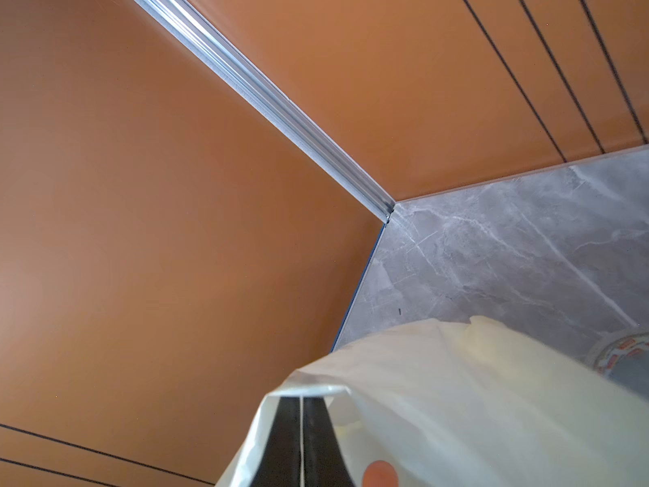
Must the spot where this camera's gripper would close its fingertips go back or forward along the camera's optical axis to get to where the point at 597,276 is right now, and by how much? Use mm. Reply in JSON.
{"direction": "forward", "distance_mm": 203}

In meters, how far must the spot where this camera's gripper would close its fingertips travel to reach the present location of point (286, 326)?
0.484

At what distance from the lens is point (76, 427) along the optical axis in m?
0.386

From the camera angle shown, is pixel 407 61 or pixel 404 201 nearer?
pixel 407 61

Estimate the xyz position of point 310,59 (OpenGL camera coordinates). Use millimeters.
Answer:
(-25, 284, -441)

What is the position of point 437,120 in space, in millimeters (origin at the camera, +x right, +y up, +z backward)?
(176, 183, -440)

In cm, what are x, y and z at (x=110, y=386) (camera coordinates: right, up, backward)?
(-33.5, -20.8, -40.9)

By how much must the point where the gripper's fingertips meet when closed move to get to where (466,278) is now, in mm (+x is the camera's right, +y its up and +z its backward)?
(209, 2, -313)

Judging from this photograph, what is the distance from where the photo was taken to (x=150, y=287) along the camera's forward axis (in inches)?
17.34

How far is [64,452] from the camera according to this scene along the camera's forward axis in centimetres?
37.9

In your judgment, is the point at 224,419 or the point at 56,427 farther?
the point at 224,419

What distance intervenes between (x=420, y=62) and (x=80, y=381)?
0.652 meters

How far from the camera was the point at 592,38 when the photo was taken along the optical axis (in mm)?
287

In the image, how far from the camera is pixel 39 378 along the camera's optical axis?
1.200 ft

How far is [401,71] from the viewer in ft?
1.301

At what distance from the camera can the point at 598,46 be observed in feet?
0.955

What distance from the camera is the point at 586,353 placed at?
0.275 metres

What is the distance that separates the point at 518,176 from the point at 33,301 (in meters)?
0.732

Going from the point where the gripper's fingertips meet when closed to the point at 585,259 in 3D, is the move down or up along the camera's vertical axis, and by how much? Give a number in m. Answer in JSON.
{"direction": "up", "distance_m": 0.032}

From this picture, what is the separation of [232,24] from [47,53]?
0.923 feet

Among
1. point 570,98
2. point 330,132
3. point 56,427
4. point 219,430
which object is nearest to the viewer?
point 570,98

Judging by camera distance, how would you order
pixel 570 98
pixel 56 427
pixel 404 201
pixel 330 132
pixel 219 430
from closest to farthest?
pixel 570 98
pixel 56 427
pixel 219 430
pixel 330 132
pixel 404 201

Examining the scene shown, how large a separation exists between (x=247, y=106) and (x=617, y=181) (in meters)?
0.560

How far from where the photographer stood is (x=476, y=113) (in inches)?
15.95

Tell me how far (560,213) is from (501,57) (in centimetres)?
19.0

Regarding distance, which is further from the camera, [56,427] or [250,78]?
[250,78]

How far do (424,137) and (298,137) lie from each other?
9.87 inches
